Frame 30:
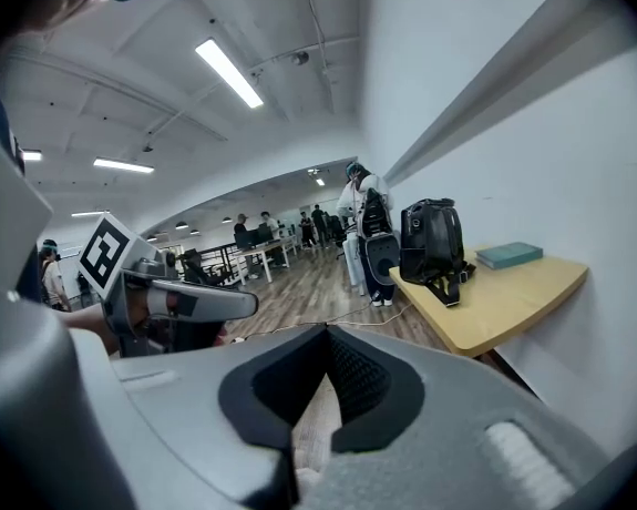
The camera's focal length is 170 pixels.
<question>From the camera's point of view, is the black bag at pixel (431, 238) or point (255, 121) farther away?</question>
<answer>point (255, 121)</answer>
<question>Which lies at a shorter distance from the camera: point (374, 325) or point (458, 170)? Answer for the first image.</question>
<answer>point (458, 170)</answer>
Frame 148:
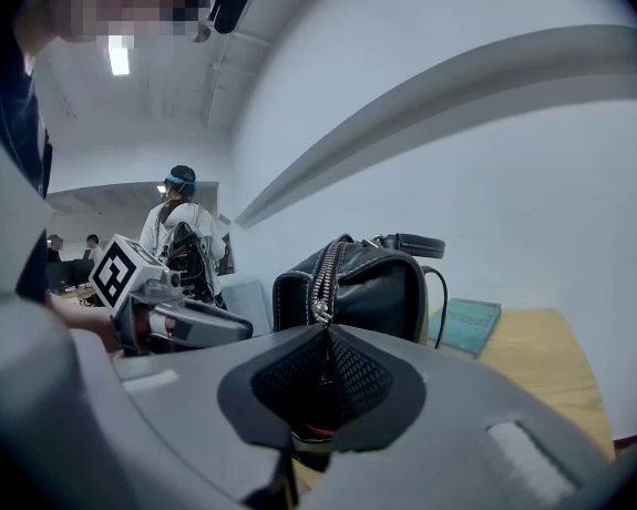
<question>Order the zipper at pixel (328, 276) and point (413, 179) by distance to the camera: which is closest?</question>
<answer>zipper at pixel (328, 276)</answer>
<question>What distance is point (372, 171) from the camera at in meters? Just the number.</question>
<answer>0.62</answer>
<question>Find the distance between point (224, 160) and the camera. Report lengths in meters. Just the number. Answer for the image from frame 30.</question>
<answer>2.71</answer>
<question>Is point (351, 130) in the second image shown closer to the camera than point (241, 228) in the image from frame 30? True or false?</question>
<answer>True.</answer>
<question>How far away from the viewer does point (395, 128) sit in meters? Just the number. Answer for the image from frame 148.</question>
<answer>0.50</answer>
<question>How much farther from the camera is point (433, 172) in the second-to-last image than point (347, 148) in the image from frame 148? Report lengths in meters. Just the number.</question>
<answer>0.33</answer>
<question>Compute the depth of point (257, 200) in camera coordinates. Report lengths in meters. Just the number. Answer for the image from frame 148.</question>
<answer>1.34</answer>
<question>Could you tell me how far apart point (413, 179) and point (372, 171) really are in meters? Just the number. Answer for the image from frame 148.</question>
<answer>0.18</answer>
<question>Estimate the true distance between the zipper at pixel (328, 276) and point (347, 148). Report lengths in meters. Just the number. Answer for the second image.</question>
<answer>0.77</answer>
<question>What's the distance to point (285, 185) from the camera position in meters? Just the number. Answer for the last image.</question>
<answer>1.10</answer>
